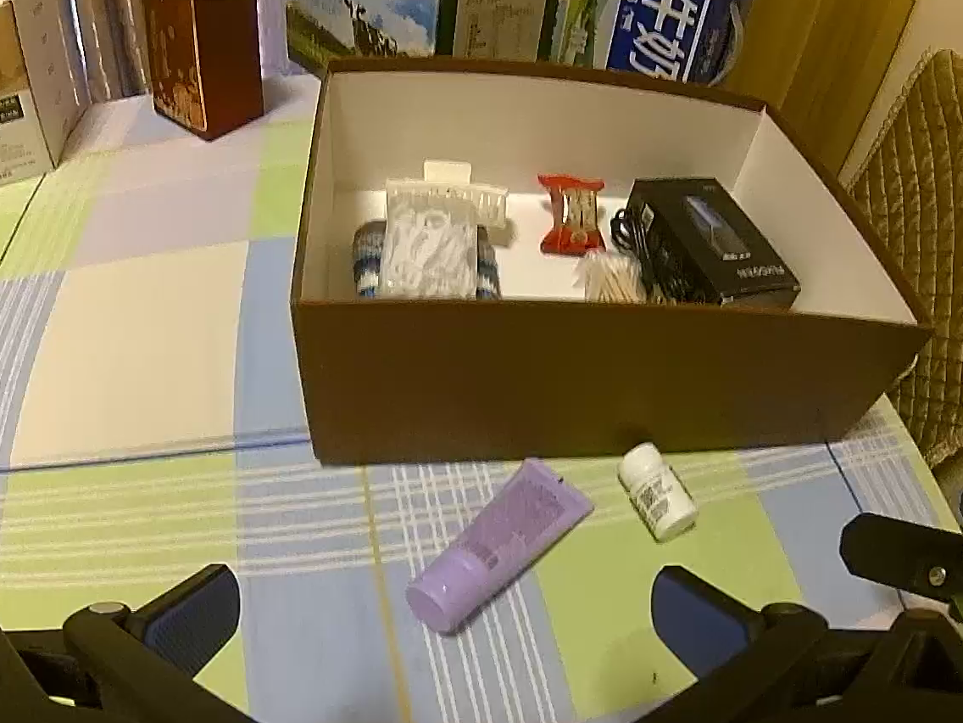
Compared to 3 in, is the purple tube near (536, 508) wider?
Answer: no
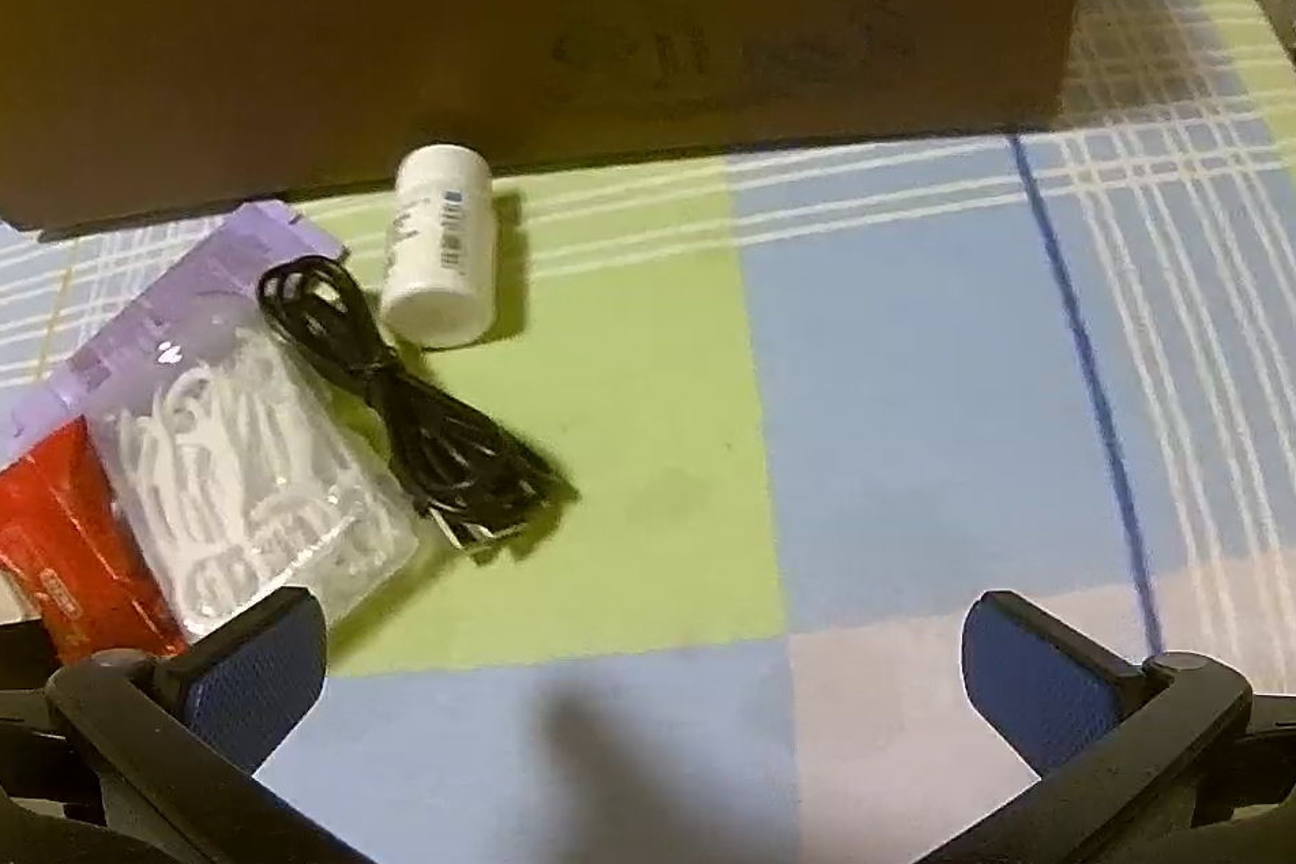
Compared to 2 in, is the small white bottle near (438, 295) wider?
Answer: no
